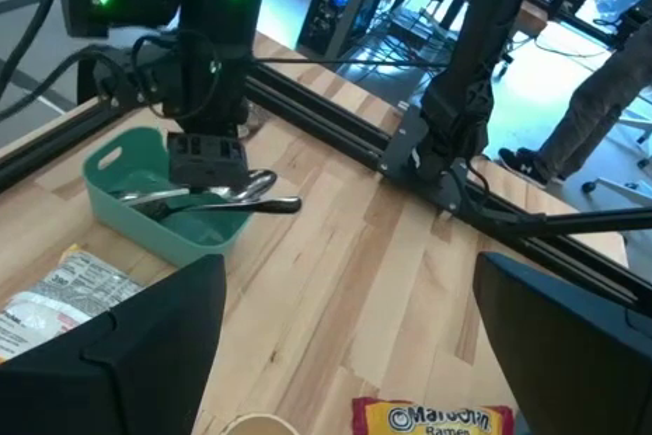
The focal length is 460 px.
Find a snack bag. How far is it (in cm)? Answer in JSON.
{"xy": [387, 421], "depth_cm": 37.8}
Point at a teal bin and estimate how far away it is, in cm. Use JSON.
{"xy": [125, 167], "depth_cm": 47.5}
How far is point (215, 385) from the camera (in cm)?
37.8
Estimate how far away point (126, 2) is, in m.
0.278
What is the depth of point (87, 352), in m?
0.060
